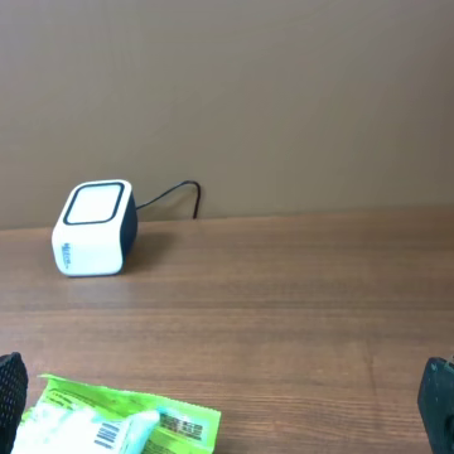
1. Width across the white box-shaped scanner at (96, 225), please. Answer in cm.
Approximately 10.4 cm.
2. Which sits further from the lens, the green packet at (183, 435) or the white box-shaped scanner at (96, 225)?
the white box-shaped scanner
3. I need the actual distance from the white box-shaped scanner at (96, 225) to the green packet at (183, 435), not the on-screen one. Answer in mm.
That's roughly 305 mm.
